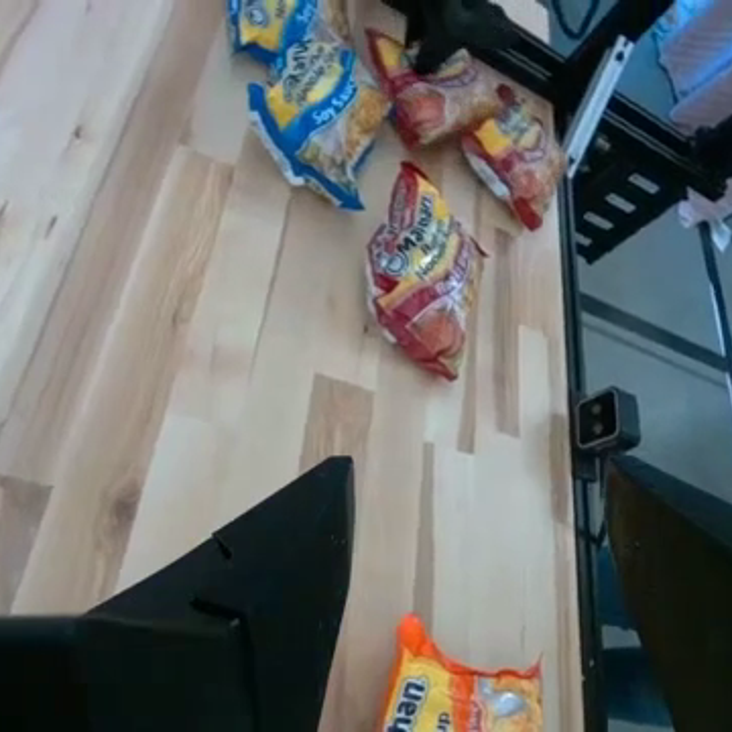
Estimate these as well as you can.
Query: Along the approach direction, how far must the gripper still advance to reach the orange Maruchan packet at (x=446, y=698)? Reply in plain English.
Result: Moving straight along its axis, the tool tip reaches the level of the orange Maruchan packet at (x=446, y=698) after 19.2 centimeters.
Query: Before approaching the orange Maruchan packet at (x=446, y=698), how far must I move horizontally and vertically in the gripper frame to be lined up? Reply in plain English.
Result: To center the orange Maruchan packet at (x=446, y=698) on the tool axis, the gripper moves 0.5 centimeters right and 24.8 centimeters down.
